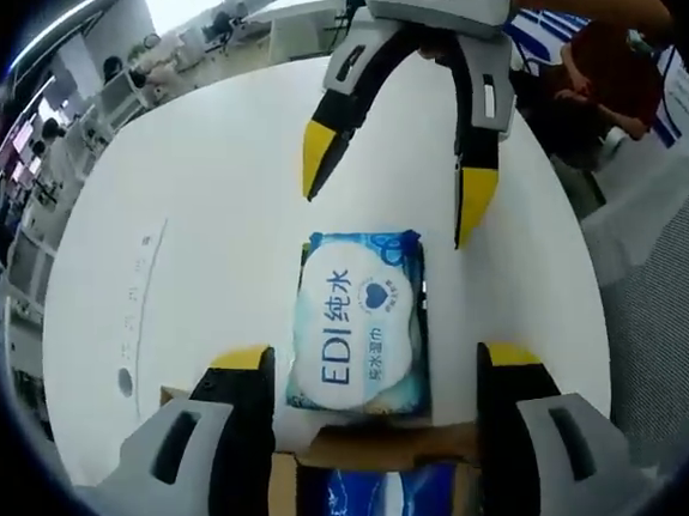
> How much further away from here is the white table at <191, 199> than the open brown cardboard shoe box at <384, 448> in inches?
I'd say 7.4 inches.
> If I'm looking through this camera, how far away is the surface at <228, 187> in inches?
Around 12.2 inches.
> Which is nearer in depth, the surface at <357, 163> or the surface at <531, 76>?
The surface at <357, 163> is the nearer one.
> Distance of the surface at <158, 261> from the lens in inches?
Roughly 11.0 inches from the viewpoint.
